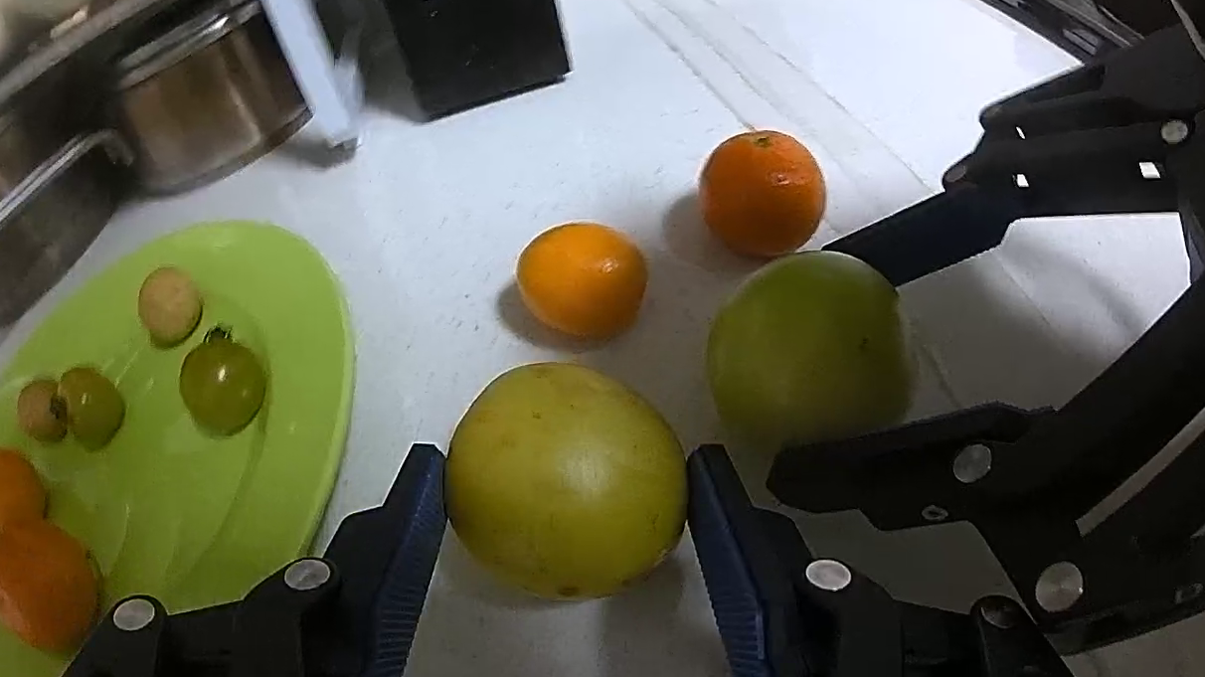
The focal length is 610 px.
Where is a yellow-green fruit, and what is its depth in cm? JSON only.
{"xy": [564, 470], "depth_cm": 10.3}
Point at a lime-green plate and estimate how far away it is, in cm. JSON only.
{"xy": [183, 515], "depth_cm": 15.4}
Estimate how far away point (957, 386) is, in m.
0.145
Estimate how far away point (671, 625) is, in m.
0.121
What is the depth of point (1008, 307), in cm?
15.8
